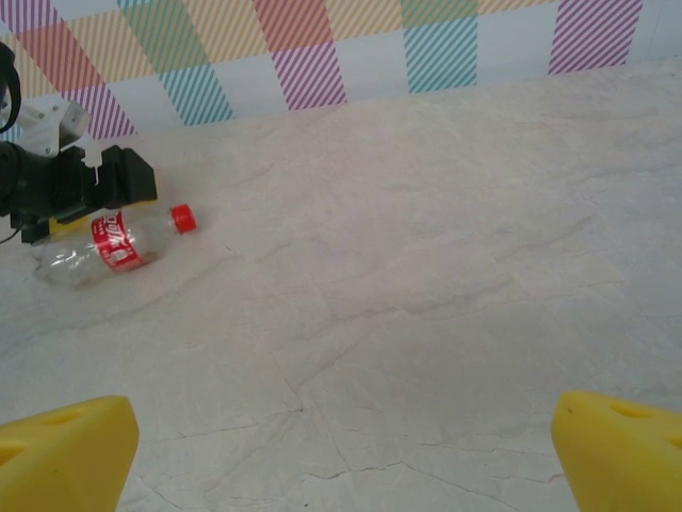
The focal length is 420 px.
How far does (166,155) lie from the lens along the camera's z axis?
0.60m

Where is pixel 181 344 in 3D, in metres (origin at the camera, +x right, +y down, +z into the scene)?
(-0.141, 0.079, 0.382)

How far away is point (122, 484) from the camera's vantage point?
0.293ft

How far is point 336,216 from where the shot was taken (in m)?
0.44

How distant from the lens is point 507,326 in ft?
1.06

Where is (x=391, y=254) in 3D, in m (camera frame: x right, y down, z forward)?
(0.052, -0.003, 0.393)

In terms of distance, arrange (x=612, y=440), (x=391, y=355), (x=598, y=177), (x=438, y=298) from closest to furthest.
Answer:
1. (x=612, y=440)
2. (x=391, y=355)
3. (x=438, y=298)
4. (x=598, y=177)

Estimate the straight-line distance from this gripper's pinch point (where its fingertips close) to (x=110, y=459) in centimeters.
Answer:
4.9

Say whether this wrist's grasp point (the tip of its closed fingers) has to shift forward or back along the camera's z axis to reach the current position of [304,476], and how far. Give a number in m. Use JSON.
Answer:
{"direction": "forward", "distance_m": 0.194}

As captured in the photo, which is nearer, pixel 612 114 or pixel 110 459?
pixel 110 459

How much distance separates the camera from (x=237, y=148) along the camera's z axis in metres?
0.57

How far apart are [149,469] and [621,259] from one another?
406 millimetres

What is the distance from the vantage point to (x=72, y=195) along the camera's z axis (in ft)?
1.26

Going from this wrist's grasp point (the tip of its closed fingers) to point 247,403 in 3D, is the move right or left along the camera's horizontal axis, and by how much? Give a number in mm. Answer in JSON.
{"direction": "left", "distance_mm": 71}

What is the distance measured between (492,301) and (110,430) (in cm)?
30.8

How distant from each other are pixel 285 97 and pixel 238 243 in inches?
10.33

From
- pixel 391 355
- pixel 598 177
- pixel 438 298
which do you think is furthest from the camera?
pixel 598 177

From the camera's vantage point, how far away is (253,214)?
47.3 cm

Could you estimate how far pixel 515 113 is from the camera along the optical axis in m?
0.48

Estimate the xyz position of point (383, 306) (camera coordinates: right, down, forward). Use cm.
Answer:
(4.0, 4.2, 35.9)

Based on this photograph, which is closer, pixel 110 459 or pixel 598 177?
pixel 110 459

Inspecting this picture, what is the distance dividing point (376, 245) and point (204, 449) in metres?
0.23

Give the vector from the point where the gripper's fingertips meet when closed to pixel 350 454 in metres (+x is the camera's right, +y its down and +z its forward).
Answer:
(0.008, 0.102, 0.197)

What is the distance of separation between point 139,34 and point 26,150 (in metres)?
0.27

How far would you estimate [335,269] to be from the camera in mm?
396

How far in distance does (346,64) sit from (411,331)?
38.2 centimetres
